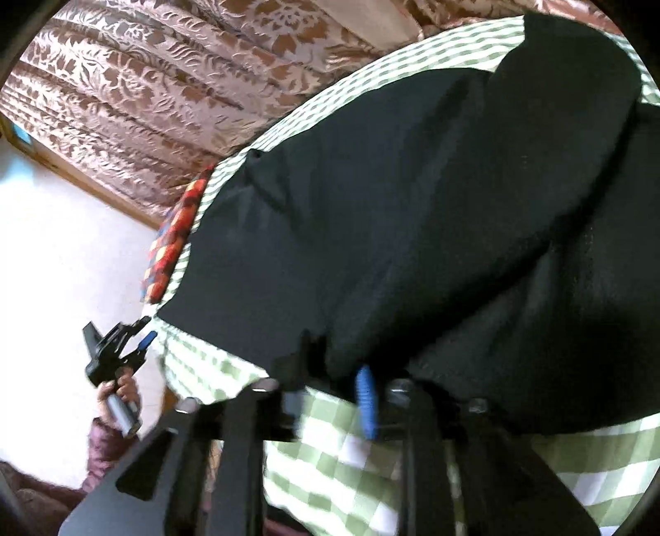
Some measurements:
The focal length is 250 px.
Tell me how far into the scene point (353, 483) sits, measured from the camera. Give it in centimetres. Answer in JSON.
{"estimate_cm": 9.2}
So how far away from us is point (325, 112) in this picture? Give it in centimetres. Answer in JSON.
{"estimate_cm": 31.9}
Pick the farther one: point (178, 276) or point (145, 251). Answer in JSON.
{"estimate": "point (145, 251)"}
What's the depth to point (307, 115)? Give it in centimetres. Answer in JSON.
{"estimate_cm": 35.6}
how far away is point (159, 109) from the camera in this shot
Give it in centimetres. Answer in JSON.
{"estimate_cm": 40.4}
